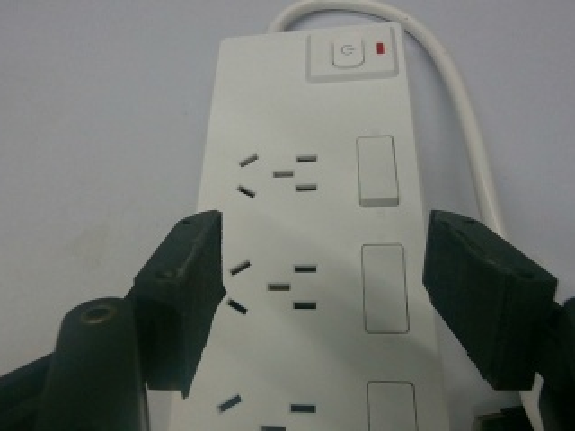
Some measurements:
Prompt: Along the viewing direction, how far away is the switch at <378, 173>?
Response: 5.6 inches.

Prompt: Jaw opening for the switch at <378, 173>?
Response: 0.5 inches.

